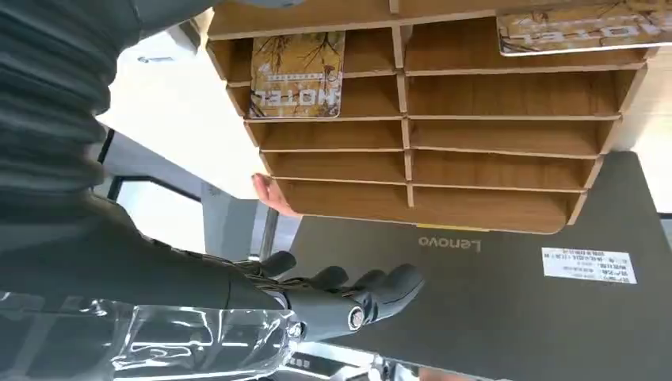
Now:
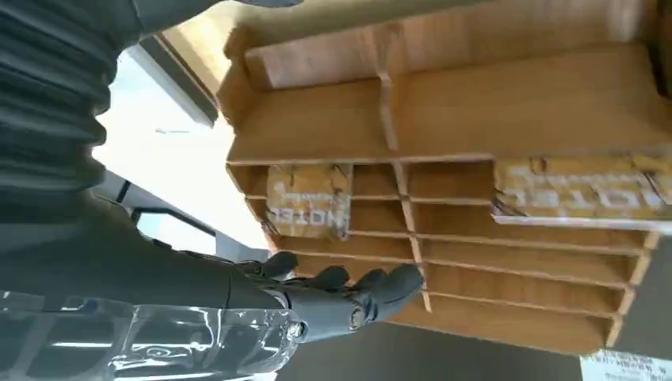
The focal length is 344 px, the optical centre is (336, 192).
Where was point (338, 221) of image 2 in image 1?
[330, 99]
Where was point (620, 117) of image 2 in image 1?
out of view
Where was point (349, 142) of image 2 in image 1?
[341, 7]
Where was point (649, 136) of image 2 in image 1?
out of view
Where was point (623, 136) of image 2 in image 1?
out of view
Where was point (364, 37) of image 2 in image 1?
out of view
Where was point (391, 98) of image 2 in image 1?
out of view
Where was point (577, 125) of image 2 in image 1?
out of view
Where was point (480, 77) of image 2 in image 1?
out of view
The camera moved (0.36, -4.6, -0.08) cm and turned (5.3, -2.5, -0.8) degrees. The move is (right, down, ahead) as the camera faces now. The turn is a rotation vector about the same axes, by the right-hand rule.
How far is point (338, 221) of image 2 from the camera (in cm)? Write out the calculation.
Same point in image 1: (330, 99)
Lens distortion: small
With the camera's turn undone = (330, 99) rotated by (-5.3, 2.5, 0.8) degrees = (346, 132)
Parallax in y = 132 - 221 = -89 px
Pixels from centre = 132 - 192 = -60 px
Depth = (focal length * move down - pixels from centre * move ahead) / parallax = (344 * (-4.6) - (-60) * (-0.08)) / (-89) = (-1582.4 - 4.8) / (-89) = -1587.2 / (-89) = 17.8 cm
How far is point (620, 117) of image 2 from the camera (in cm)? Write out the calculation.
Same point in image 1: out of view, so can't triangulate
Depth ≈ 12.2 cm
